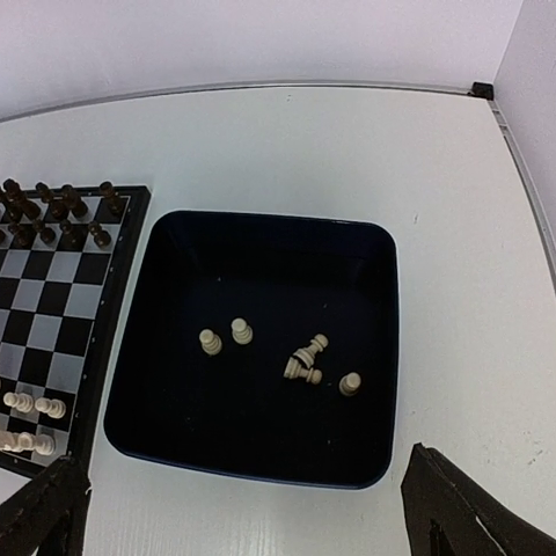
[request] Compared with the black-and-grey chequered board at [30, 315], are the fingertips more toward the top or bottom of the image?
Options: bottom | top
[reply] bottom
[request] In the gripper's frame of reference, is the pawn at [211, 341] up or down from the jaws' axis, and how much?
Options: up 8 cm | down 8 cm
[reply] down 8 cm
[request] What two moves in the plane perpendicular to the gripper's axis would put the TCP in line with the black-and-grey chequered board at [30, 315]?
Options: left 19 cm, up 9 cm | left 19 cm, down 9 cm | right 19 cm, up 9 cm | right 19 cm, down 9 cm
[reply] left 19 cm, down 9 cm
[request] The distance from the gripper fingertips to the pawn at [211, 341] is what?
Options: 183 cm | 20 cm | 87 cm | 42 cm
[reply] 20 cm
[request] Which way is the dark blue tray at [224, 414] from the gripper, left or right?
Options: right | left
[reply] left
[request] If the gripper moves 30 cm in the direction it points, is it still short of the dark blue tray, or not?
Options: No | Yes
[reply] No
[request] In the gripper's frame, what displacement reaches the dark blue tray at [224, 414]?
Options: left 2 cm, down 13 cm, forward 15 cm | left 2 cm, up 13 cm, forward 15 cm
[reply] left 2 cm, down 13 cm, forward 15 cm
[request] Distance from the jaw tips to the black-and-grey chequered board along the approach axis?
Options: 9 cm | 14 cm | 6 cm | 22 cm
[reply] 22 cm
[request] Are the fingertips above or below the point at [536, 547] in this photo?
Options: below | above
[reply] above
